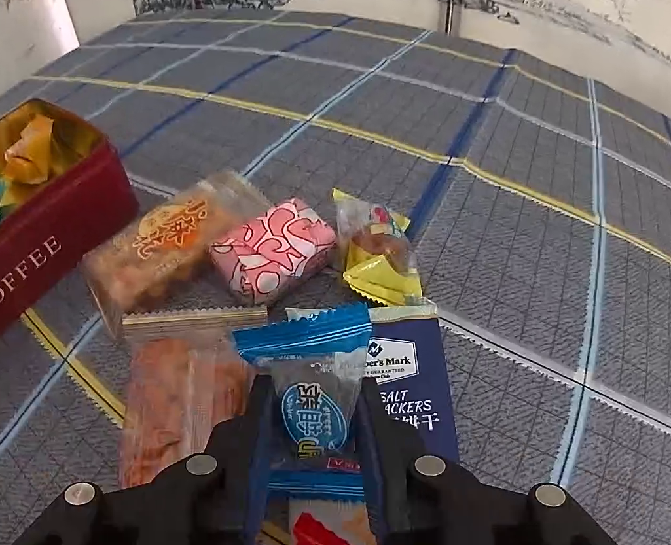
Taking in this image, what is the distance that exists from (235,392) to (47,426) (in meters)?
0.09

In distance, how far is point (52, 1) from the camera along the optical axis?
0.74 m

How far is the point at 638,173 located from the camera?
0.25 meters

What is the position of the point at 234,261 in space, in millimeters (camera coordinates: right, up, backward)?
(-41, 5, -160)

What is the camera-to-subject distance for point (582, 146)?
264 millimetres

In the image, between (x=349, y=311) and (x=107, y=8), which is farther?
(x=107, y=8)

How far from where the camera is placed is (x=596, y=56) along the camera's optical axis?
0.43 m

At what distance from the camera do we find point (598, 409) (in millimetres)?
138

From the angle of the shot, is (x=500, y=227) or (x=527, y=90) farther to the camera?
(x=527, y=90)

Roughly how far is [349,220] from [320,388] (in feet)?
0.27

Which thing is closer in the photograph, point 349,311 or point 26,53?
point 349,311

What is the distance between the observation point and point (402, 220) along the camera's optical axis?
189 millimetres

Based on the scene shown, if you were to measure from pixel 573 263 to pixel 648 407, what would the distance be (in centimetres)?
8.5

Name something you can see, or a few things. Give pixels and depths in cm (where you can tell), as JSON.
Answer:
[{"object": "fried-twist bag", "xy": [161, 246], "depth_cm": 17.3}, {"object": "blue-and-clear wrapped candy", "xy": [308, 397]}]

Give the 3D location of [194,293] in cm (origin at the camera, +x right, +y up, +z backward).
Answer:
(-6.5, -0.9, -17.8)

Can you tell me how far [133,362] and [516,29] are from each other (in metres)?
0.62

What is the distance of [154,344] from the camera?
0.453 feet

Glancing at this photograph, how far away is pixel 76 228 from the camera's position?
18.1 cm
